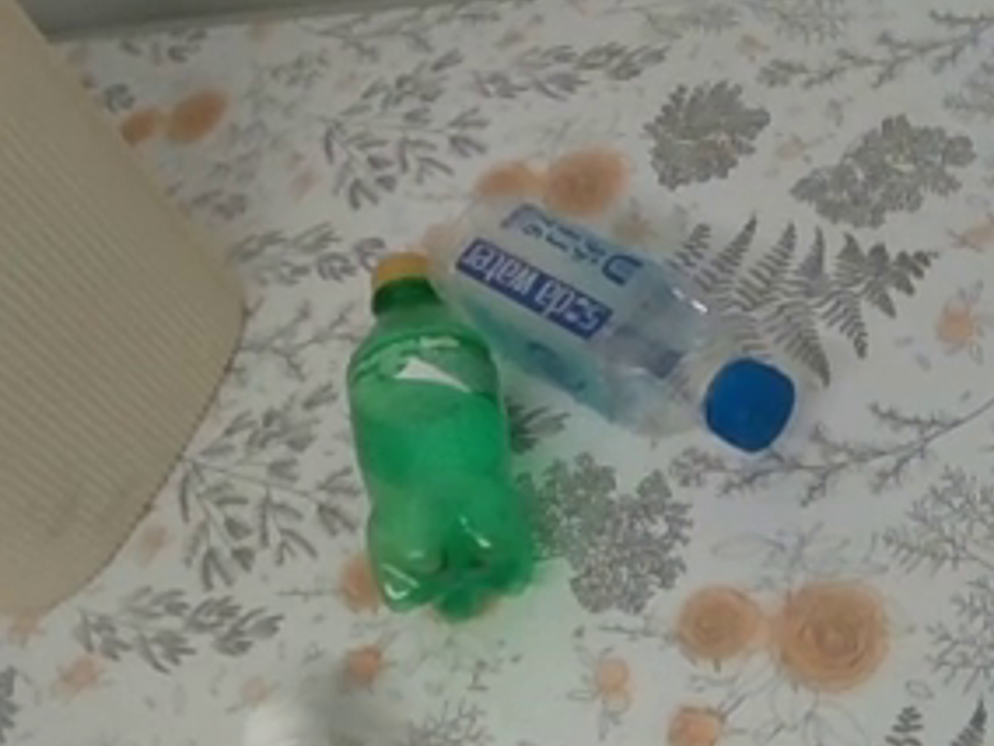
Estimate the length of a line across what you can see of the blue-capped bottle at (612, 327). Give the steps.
True size ~ 6.2 cm
Edges: (575, 394), (652, 257)
Apparent size = sqrt((652 - 575)**2 + (394 - 257)**2) = 157 px
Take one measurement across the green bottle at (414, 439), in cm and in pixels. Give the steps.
True size ~ 5.9 cm
Edges: (359, 451), (506, 421)
Apparent size = sqrt((506 - 359)**2 + (451 - 421)**2) = 150 px
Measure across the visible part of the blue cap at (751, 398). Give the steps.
True size ~ 3.2 cm
Edges: (724, 440), (772, 367)
Apparent size = sqrt((772 - 724)**2 + (440 - 367)**2) = 87 px
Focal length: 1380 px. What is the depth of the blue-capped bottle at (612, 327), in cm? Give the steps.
Depth = focal length * true size / apparent size = 1380 * 6.2 / 157 = 54.5 cm
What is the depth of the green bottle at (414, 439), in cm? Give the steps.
Depth = focal length * true size / apparent size = 1380 * 5.9 / 150 = 54.3 cm
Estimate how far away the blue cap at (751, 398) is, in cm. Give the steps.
Depth = focal length * true size / apparent size = 1380 * 3.2 / 87 = 50.8 cm
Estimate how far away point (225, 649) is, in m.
0.57
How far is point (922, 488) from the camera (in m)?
0.49
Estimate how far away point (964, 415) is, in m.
0.50
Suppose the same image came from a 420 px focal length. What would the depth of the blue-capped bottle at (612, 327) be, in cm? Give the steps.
Depth = focal length * true size / apparent size = 420 * 6.2 / 157 = 16.6 cm
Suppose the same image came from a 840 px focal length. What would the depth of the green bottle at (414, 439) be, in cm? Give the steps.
Depth = focal length * true size / apparent size = 840 * 5.9 / 150 = 33.0 cm
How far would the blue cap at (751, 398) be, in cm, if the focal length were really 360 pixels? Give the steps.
Depth = focal length * true size / apparent size = 360 * 3.2 / 87 = 13.2 cm
